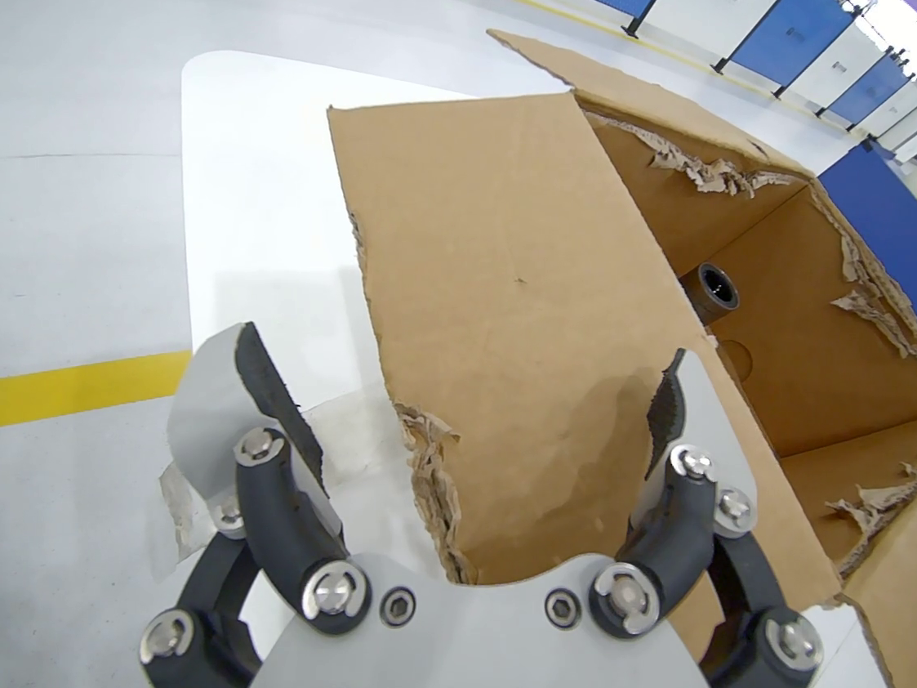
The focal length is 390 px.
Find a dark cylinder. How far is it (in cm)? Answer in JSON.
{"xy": [716, 290], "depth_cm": 35.4}
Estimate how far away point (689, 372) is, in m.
0.106
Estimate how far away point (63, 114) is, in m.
0.951
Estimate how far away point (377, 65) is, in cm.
158.5
